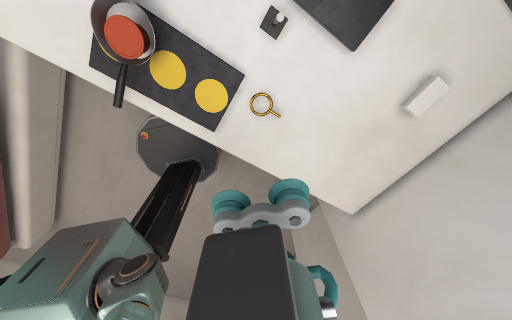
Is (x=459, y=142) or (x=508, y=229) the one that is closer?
(x=508, y=229)

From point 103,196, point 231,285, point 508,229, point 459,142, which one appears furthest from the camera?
point 103,196

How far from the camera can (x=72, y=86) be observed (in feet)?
4.153

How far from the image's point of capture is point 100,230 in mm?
577

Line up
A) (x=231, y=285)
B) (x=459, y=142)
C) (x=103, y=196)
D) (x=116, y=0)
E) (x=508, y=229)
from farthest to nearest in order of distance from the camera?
(x=103, y=196)
(x=459, y=142)
(x=508, y=229)
(x=116, y=0)
(x=231, y=285)

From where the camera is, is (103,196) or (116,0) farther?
(103,196)

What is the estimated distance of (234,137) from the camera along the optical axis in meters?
0.680

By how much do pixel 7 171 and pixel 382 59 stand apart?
2.193 metres

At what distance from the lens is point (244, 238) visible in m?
0.070

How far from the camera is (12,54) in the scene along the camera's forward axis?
888mm

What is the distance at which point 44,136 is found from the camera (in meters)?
1.256

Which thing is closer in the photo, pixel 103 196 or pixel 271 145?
pixel 271 145

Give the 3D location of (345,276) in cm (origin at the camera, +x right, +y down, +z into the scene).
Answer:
(64.2, 83.6, 132.9)

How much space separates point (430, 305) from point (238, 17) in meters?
1.002

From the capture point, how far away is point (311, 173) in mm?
773

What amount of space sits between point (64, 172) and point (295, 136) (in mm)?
2089

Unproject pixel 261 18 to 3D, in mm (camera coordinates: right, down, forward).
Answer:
(15, -378, 495)

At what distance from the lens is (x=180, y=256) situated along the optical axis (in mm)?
2365

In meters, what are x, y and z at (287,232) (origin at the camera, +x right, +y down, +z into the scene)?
(0.365, 0.839, 2.145)

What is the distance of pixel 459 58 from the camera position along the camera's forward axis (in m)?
0.554

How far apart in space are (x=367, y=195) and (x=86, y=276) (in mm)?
1011

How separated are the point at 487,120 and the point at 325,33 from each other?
0.654 meters

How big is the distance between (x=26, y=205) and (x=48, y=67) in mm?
1129
